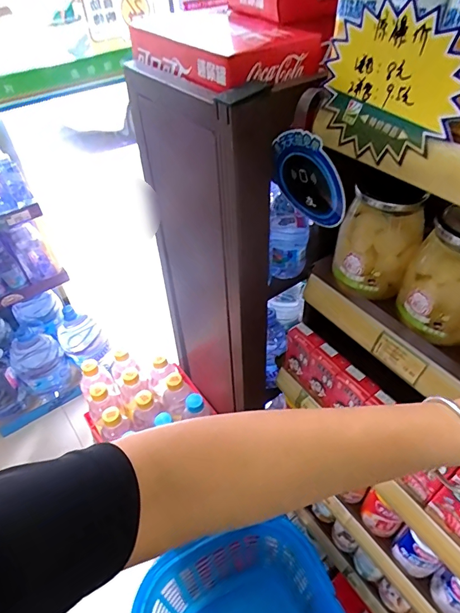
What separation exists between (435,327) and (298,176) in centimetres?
22.1

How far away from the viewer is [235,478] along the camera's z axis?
285 mm

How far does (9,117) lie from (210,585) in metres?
1.323

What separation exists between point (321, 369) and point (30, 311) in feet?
5.245

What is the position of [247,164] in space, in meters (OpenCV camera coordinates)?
(0.019, -0.149, 0.427)

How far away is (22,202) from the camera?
1.250 meters

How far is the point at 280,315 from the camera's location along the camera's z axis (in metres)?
0.796

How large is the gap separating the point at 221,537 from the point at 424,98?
713 mm

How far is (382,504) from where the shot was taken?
604mm

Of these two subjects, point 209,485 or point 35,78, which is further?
point 35,78

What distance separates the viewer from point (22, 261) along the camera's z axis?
1.386 metres

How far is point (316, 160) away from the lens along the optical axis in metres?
0.388

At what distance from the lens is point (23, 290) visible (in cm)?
148.8

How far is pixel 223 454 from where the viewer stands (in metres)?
0.284

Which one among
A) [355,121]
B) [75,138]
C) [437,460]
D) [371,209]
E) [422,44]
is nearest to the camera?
[437,460]

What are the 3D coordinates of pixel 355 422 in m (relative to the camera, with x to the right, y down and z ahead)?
(0.089, 0.082, 0.286)

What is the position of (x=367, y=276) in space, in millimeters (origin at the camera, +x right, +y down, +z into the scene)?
(167, -37, 495)

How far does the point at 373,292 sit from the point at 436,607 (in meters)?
0.479

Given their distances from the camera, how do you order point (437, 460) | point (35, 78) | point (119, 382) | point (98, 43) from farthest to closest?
point (98, 43) > point (35, 78) > point (119, 382) > point (437, 460)

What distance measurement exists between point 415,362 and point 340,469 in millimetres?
226

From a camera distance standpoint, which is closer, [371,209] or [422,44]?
[422,44]

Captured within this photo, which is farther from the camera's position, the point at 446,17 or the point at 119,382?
the point at 119,382

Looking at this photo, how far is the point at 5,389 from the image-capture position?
153.2 centimetres
